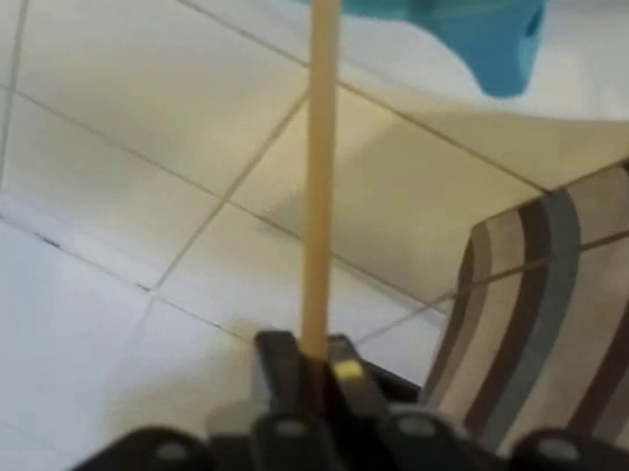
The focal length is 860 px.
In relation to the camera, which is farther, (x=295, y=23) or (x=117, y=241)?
(x=117, y=241)

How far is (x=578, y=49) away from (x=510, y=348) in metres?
0.10

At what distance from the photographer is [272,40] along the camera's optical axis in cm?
29.5

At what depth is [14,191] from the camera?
468 mm

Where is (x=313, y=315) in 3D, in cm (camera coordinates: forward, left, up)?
(16.2, 0.0, -1.5)

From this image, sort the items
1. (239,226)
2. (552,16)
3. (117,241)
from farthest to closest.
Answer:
(117,241)
(239,226)
(552,16)

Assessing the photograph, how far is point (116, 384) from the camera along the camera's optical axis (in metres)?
0.49

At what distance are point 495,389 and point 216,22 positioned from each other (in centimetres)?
15.2

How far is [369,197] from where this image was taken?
1.172ft

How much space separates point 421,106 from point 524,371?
93 mm

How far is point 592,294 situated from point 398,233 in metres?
0.11

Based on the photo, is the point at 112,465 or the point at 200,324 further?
the point at 200,324

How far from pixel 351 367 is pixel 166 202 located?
0.906 ft

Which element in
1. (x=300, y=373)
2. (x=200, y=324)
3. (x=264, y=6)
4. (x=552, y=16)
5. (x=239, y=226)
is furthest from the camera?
(x=200, y=324)

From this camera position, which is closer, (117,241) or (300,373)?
(300,373)

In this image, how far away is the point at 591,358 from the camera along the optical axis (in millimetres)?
260

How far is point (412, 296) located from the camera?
16.34 inches

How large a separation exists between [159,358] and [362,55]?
0.30m

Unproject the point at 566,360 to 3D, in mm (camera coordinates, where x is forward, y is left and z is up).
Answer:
(267, -72, -37)

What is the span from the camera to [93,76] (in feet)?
1.13

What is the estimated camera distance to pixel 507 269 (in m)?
0.31

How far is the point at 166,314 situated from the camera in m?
0.52

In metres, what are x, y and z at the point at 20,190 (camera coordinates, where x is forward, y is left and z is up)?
(0.461, 0.164, 0.026)
